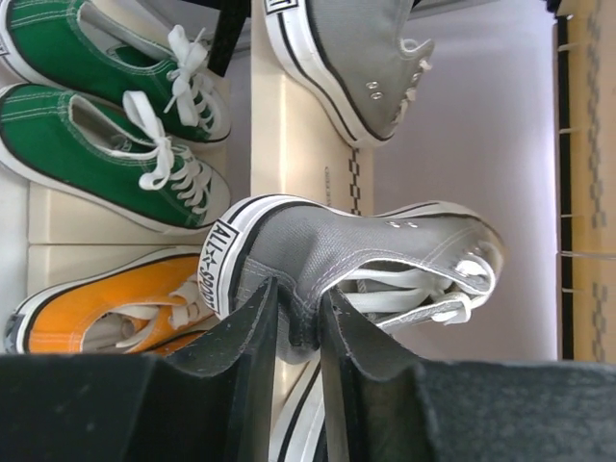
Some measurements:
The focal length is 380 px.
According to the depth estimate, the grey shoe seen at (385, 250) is 5.8 inches from the camera.
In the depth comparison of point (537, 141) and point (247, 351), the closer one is point (247, 351).
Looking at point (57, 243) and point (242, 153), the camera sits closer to point (57, 243).
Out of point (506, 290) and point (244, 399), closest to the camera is point (244, 399).
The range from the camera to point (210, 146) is 17.6 inches.
